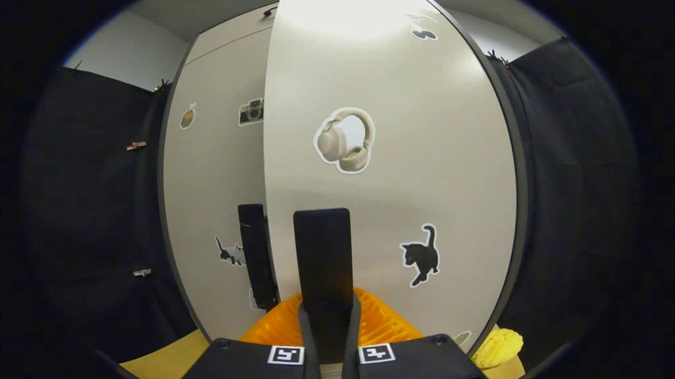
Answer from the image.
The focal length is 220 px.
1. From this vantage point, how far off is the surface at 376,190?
14.8 centimeters
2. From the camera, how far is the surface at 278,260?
14.0 centimeters
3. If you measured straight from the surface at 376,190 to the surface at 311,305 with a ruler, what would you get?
9.6 centimeters
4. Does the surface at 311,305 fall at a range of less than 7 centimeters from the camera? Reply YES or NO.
NO
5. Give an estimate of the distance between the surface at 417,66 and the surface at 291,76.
11.0 centimeters
